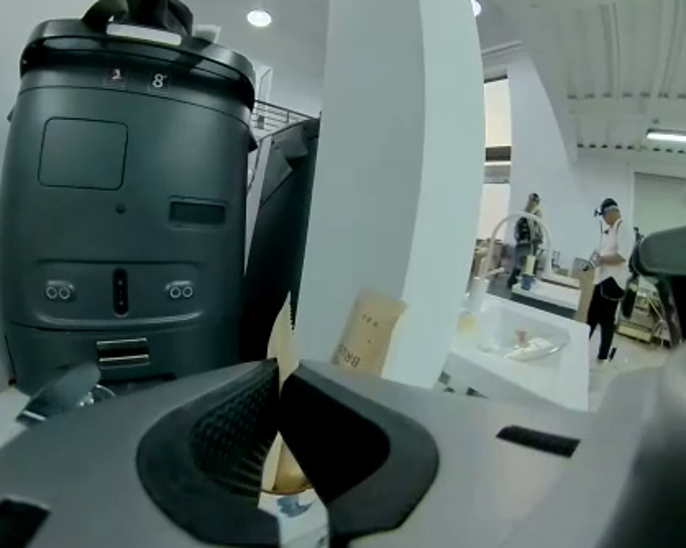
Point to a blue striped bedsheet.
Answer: not visible
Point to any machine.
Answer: 127,207
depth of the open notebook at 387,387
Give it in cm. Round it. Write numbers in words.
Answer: not found
